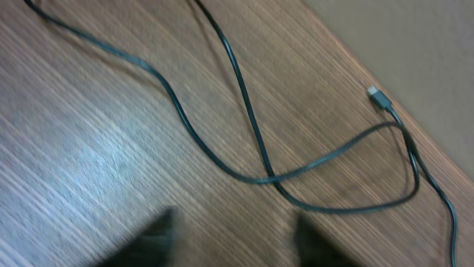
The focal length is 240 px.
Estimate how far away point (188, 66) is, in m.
0.171
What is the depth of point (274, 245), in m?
0.153
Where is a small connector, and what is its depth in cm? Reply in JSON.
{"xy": [378, 96], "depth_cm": 20.8}
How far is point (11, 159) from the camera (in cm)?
12.5
